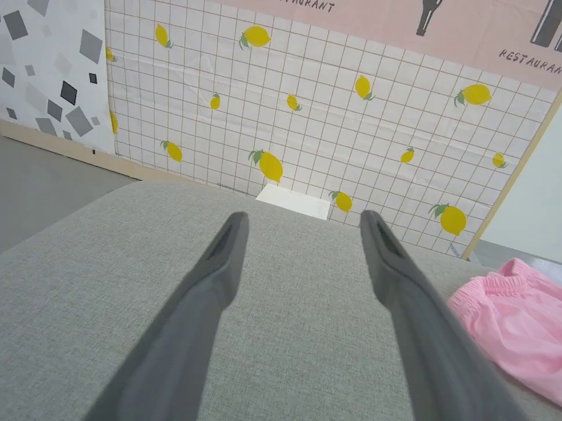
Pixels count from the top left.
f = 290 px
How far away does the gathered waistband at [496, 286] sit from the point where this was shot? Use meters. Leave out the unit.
0.299
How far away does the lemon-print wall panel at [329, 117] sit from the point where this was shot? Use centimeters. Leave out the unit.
81.1
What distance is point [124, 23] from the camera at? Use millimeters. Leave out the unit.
815
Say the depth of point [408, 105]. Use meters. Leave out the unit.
0.746
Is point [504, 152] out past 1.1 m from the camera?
no
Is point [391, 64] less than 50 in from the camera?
yes
